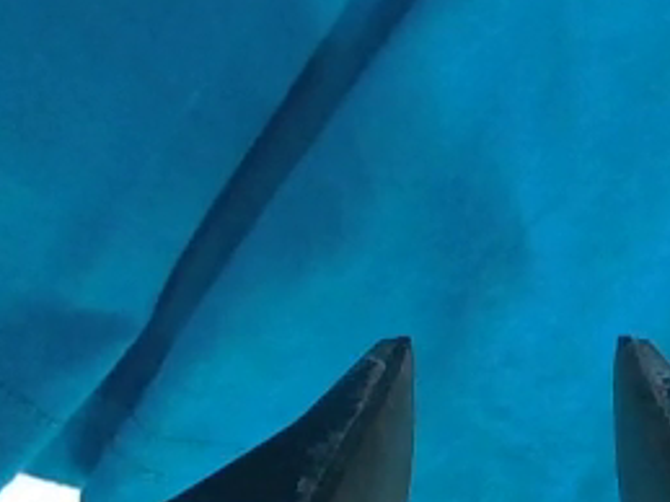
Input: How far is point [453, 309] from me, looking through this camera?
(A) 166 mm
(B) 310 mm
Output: (A) 166 mm
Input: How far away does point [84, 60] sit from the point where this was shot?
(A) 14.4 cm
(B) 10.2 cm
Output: (A) 14.4 cm
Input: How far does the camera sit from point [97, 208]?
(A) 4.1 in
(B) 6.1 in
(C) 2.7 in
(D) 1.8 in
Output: (B) 6.1 in
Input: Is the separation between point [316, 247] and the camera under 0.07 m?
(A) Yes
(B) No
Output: (B) No
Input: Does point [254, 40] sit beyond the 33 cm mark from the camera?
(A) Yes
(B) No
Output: (B) No
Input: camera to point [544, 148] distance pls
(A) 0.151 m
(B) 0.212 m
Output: (A) 0.151 m
